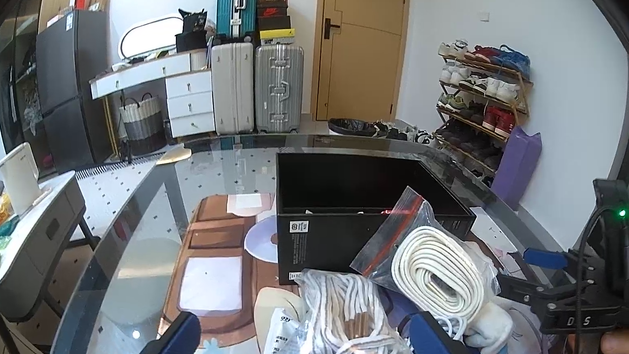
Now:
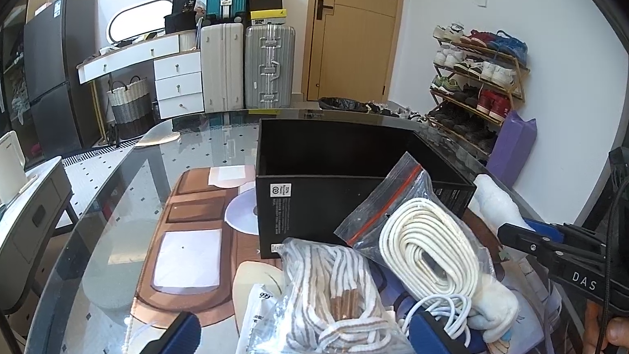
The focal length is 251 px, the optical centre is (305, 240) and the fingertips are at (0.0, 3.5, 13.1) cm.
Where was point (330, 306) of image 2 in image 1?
[344, 328]
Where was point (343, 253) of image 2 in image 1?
[354, 280]
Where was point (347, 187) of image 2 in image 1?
[358, 224]
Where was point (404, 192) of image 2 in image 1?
[409, 224]
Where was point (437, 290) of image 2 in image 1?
[447, 306]
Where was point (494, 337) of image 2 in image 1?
[491, 353]
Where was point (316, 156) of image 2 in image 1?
[329, 187]
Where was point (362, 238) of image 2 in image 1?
[376, 268]
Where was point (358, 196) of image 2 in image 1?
[367, 231]
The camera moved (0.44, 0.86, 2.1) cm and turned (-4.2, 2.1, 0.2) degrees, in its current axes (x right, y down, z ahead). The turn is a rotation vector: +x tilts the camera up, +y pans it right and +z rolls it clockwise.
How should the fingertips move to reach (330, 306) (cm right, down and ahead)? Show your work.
Same point in image 1: (344, 328)
Lens distortion: small
Without the rotation = (344, 328) rotated by (4.2, -2.1, -0.2) degrees = (334, 307)
Parallax in x = 334 - 330 = 4 px, too small to triangulate
Depth by eye ≈ 11.8 cm
Right of the camera = (x - centre x) × depth / focal length = (330 - 305) × 11.8 / 251 = 1.2 cm
Down from the camera = (y - centre y) × depth / focal length = (306 - 240) × 11.8 / 251 = 3.1 cm
Offset = (right, down, depth) - fingertips = (1.2, 3.1, 11.8) - (0.0, 3.5, 13.1) = (1.2, -0.4, -1.3) cm
Between the fingers? yes
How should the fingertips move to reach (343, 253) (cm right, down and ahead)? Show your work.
Same point in image 1: (354, 280)
Lens distortion: small
Without the rotation = (354, 280) rotated by (4.2, -2.1, -0.2) degrees = (344, 261)
Parallax in y = 261 - 253 = 8 px, too small to triangulate
Depth by eye ≈ 16.0 cm
Right of the camera = (x - centre x) × depth / focal length = (343 - 305) × 16.0 / 251 = 2.4 cm
Down from the camera = (y - centre y) × depth / focal length = (253 - 240) × 16.0 / 251 = 0.8 cm
Offset = (right, down, depth) - fingertips = (2.4, 0.8, 16.0) - (0.0, 3.5, 13.1) = (2.4, -2.7, 2.9) cm
Between the fingers? no
